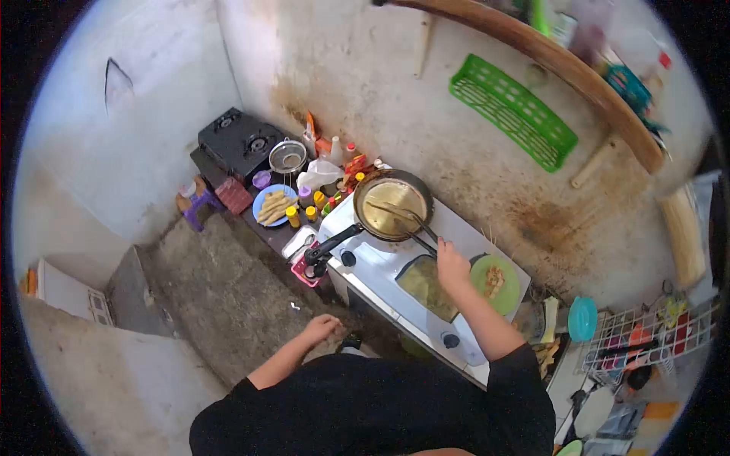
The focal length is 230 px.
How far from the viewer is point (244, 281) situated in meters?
1.37

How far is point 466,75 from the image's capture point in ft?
1.38

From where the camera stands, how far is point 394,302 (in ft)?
2.30

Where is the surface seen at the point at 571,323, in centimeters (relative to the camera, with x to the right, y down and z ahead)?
(67.9, 30.1, 52.5)

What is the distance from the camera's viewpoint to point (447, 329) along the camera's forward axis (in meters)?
0.64

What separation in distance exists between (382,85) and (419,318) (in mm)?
736

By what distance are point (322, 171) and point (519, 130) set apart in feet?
2.70

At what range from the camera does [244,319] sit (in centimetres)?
124.2

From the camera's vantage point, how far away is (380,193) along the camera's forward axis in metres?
0.78

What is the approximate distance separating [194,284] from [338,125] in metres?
1.45

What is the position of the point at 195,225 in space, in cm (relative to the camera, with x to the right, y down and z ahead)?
(-140.0, -7.2, 148.2)

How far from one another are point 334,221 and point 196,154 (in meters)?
1.42

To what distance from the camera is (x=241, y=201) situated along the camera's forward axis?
106.1 centimetres

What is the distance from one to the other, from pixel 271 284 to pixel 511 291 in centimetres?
131.6

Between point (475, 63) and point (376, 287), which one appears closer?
point (475, 63)

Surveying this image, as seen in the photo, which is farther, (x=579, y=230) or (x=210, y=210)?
(x=210, y=210)

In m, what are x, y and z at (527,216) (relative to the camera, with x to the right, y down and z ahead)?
(0.494, -0.055, 0.615)

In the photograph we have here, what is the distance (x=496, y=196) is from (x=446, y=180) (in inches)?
7.25

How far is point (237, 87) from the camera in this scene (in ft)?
4.01

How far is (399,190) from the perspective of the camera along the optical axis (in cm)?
78.5

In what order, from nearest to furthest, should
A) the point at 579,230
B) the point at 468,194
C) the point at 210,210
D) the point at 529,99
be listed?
1. the point at 529,99
2. the point at 579,230
3. the point at 468,194
4. the point at 210,210

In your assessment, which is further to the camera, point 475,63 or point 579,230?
point 579,230

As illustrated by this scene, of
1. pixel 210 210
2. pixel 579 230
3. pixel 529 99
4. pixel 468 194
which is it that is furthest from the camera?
pixel 210 210
